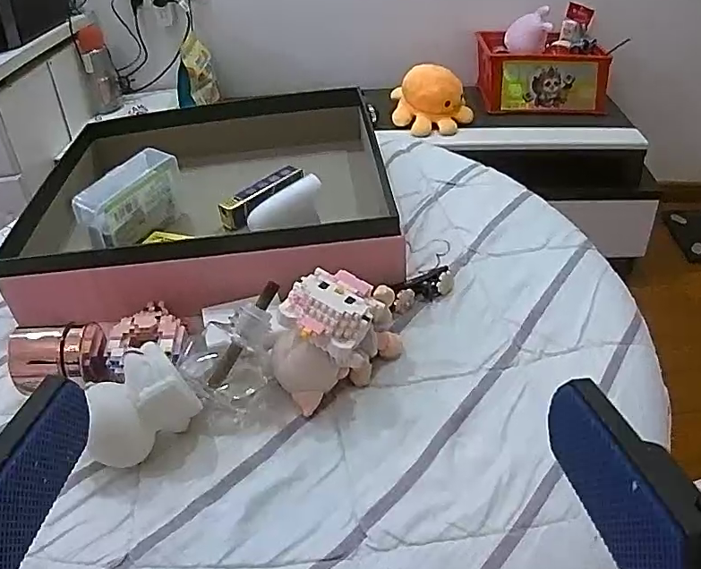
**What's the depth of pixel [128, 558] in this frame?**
roughly 8.8 in

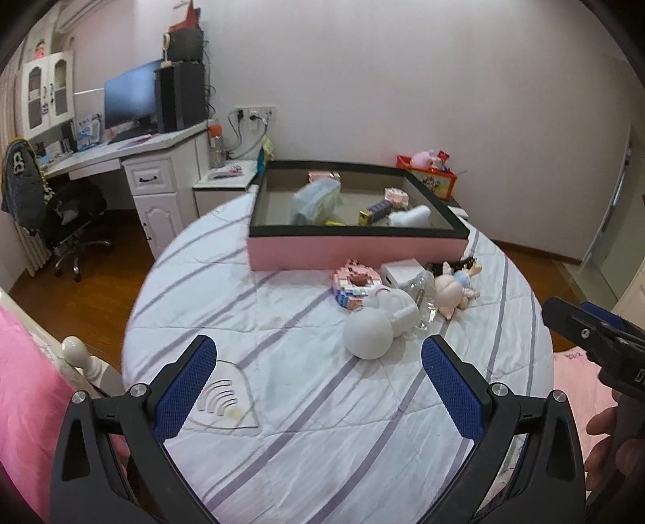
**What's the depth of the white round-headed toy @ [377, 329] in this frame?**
roughly 7.6 in

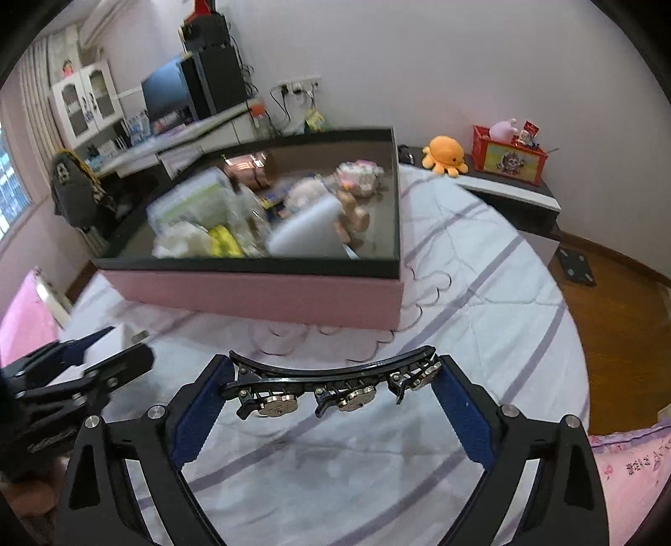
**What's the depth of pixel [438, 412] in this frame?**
roughly 4.7 in

